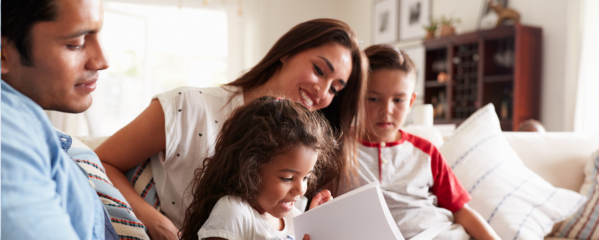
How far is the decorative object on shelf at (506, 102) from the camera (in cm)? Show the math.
Edges: (506, 88), (505, 120)
Actual size ≈ 33.1 cm
Size in the image = √((506 - 505)² + (120 - 88)²) = 32 px
Focal length ≈ 400 px
Depth = focal length × actual size / size in the image = 400 × 33.1 / 32 = 413.8 cm
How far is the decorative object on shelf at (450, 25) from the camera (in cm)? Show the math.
Edges: (443, 15), (443, 36)
Actual size ≈ 24.5 cm
Size in the image = 36 - 15 = 21 px
Depth = focal length × actual size / size in the image = 400 × 24.5 / 21 = 466.7 cm
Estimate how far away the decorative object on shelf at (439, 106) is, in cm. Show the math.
Edges: (439, 90), (442, 118)
Actual size ≈ 34.2 cm
Size in the image = √((442 - 439)² + (118 - 90)²) = 28 px
Depth = focal length × actual size / size in the image = 400 × 34.2 / 28 = 488.6 cm
